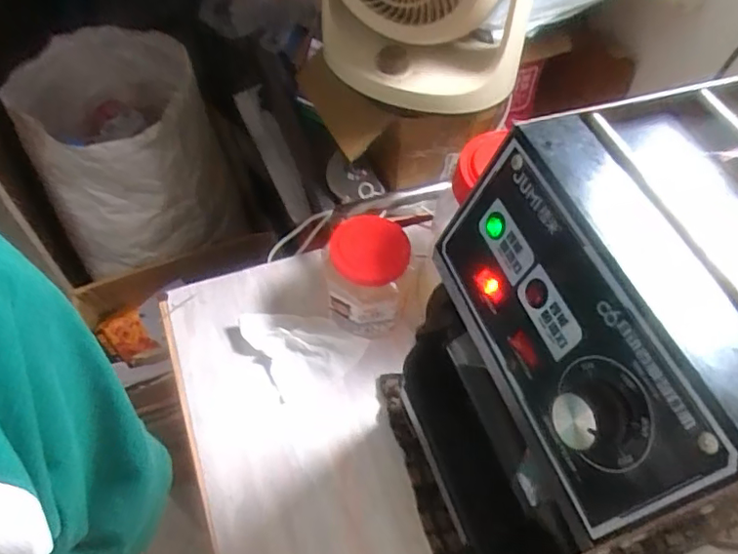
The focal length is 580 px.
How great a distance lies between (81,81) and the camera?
3.592 feet

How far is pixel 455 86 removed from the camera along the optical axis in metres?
0.660

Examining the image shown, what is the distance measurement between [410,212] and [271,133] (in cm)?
46.2

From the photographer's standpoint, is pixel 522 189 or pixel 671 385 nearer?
pixel 671 385

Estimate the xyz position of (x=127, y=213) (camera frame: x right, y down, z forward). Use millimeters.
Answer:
(-429, -113, 1020)

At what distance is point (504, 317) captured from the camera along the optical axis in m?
0.341

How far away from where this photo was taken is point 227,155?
4.028ft

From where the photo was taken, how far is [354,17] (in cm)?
65.2

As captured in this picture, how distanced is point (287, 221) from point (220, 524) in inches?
27.11

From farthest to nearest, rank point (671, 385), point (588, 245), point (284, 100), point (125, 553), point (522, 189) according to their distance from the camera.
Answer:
point (284, 100) > point (125, 553) > point (522, 189) > point (588, 245) > point (671, 385)

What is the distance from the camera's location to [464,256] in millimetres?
379

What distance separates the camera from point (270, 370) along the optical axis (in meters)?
0.661

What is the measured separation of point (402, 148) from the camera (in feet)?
2.496

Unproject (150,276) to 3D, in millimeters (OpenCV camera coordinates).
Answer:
(-399, -1, 1052)

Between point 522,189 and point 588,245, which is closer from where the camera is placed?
point 588,245

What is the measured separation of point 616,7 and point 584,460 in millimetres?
623

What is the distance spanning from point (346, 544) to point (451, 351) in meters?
0.252

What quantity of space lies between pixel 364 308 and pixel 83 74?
0.814 meters

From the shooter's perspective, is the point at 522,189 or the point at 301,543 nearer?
the point at 522,189

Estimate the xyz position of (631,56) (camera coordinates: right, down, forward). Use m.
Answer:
(0.368, -0.310, 0.808)

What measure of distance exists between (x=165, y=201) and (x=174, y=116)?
147mm

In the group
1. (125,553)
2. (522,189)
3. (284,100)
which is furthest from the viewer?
(284,100)

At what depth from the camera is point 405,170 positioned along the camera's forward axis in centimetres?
79.4
